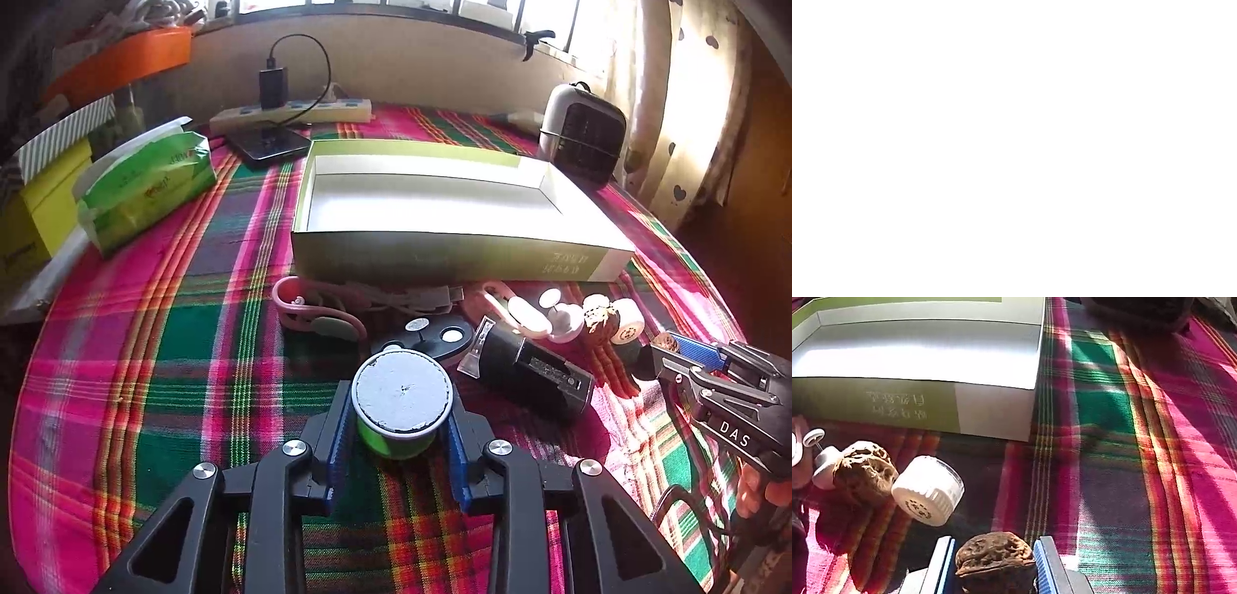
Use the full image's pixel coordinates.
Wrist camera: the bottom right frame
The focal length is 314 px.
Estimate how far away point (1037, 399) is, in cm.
19.4
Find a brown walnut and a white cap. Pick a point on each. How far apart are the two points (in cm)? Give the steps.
Brown walnut: at (993, 570), depth ~ 10.3 cm
White cap: at (928, 498), depth ~ 12.0 cm
Offset across the image ~ 3.4 cm
Depth offset = 12.0 - 10.3 = 1.7 cm
Total distance = sqrt(offset across the image**2 + depth offset**2) = sqrt(3.4**2 + 1.7**2) = 3.8 cm
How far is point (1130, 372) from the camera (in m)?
0.216
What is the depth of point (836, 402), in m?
0.169
